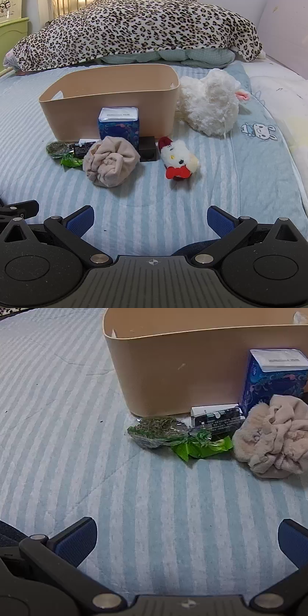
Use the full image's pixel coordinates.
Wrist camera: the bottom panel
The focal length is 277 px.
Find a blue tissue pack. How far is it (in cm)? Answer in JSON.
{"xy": [277, 380], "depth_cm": 27.3}
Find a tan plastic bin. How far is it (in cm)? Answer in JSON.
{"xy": [188, 368], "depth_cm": 28.9}
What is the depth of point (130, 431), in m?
0.298
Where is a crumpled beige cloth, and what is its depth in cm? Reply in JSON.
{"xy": [281, 439], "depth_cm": 25.0}
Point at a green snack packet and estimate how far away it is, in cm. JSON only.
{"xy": [177, 437], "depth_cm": 28.4}
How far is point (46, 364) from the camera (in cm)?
46.0
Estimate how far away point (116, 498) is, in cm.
27.0
